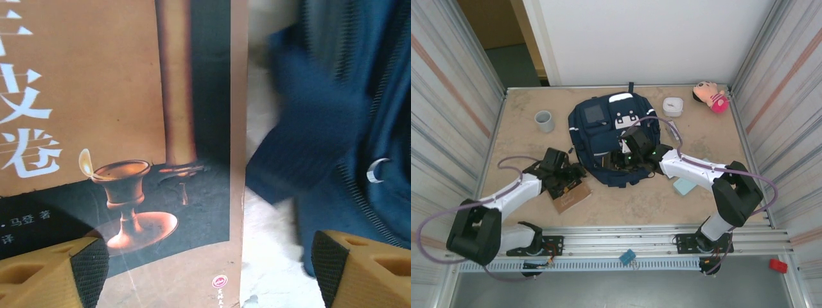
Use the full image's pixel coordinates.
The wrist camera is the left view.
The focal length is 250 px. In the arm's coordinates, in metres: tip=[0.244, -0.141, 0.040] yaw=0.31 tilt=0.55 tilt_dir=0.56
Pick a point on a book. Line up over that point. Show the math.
Book: pixel (128, 96)
Where the gripper would land: (186, 222)
Error right in the image ≈ -0.019 m
Error up in the image ≈ 0.054 m
Image right, in the arm's axes = (cos(yaw), sin(yaw)) = (cos(0.31), sin(0.31)) = (0.952, 0.305)
Image up, in the arm's axes = (-sin(yaw), cos(yaw)) = (-0.305, 0.952)
Move = error right * image right + error up * image up = -0.019 * (0.952, 0.305) + 0.054 * (-0.305, 0.952) = (-0.035, 0.046) m
Goal = tip + move = (0.244, -0.141) + (-0.035, 0.046) = (0.209, -0.095) m
Distance to move = sqrt((-0.035)^2 + 0.046^2) = 0.058 m
Lined up before moving (within 0.02 m)? 0.058 >= 0.02, so no
